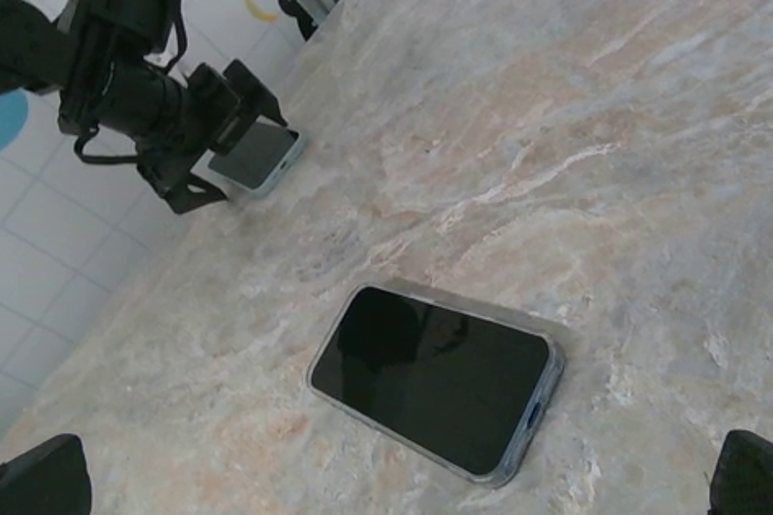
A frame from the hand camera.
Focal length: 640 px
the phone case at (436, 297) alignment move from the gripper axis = right 22 mm and down 122 mm
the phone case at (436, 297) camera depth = 370 mm
